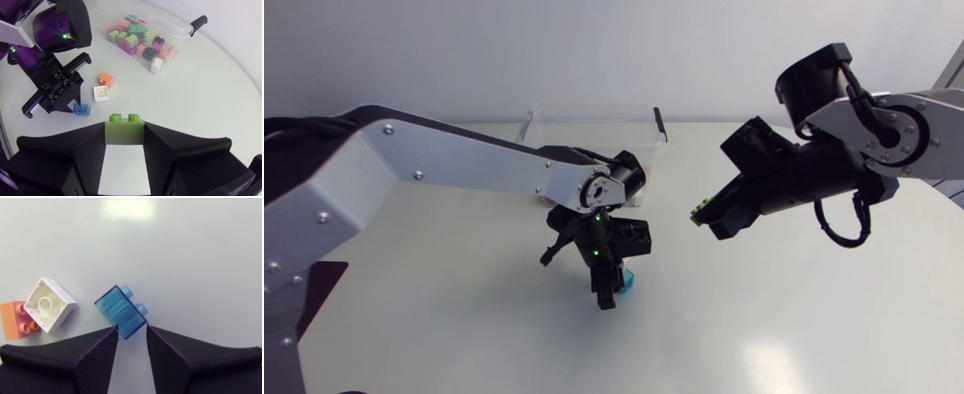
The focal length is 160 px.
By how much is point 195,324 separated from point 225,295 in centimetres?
4.1

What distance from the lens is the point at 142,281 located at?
130mm

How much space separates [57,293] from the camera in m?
0.11

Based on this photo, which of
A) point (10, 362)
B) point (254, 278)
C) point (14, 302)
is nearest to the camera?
point (10, 362)

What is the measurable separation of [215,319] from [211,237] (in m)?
0.08

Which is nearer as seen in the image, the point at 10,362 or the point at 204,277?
the point at 10,362

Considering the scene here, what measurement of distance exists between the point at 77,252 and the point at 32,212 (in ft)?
0.27

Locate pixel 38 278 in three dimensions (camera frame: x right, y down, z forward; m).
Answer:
(-0.089, -0.016, 0.131)

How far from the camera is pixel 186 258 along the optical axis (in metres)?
0.13

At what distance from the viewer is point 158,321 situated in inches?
5.11

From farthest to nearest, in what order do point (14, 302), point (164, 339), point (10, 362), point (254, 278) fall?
point (254, 278) → point (14, 302) → point (164, 339) → point (10, 362)

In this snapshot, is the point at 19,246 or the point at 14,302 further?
the point at 19,246

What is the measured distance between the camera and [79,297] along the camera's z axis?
0.428 feet

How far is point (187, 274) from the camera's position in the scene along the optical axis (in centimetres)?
13.0

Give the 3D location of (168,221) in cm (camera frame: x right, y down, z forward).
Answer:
(3.5, -6.8, 13.0)

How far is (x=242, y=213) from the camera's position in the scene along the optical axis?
130 mm

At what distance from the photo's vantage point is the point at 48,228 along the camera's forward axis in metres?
0.13

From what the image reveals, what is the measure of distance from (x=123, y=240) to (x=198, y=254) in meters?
0.07

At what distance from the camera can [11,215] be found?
0.13 metres

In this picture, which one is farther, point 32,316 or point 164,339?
point 32,316

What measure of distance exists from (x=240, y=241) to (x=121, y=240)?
12.5 centimetres

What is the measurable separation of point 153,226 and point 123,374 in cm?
13.7

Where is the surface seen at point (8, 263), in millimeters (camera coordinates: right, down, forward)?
(-136, -33, 131)
